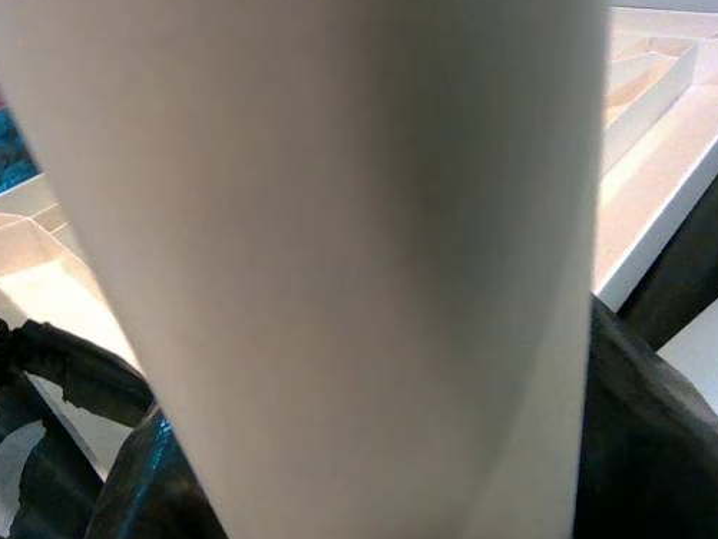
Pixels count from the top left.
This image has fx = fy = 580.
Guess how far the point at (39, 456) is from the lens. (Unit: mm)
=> approx. 217 millimeters
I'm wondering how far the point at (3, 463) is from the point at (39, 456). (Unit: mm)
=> approx. 12 millimeters
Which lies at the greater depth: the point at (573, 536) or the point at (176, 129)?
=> the point at (573, 536)
